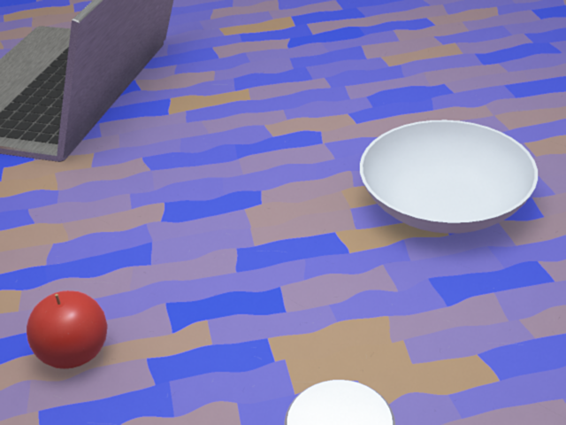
Work out how far the point at (102, 67) is from the camera's viewpoint. Tell me briefly. Approximately 950 mm.
The bowl seen at (448, 175) — depth? Answer in a sentence. I'd say 884 mm.
Tell me which of the point at (448, 163) and the point at (147, 27) is more distant from the lens. Tell me briefly. Probably the point at (147, 27).
Which is closer: the point at (26, 74), the laptop seen at (91, 75)? Answer in a sentence. That's the laptop seen at (91, 75).
How far is the point at (100, 338) from where the picture was taken? Answer in a sentence. The point at (100, 338) sits about 690 mm away.
Give the 3D distance separating the laptop seen at (91, 75) and the bowl seen at (448, 175). Tell me briefly. approx 412 mm
